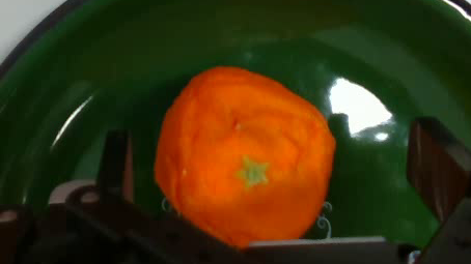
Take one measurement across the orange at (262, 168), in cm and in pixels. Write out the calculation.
Real size: about 5.6 cm
Endpoints: (166, 113), (322, 203)
Size in the image = sqrt((322 - 166)^2 + (203 - 113)^2) = 180 px
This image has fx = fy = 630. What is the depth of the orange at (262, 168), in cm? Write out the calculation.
Distance = focal length * real size / size in the image = 630 * 5.6 / 180 = 19.6 cm
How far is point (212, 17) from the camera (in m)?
0.227
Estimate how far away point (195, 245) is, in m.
0.109
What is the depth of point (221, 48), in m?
0.233
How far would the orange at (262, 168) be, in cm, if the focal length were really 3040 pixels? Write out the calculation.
Distance = focal length * real size / size in the image = 3040 * 5.6 / 180 = 94.6 cm
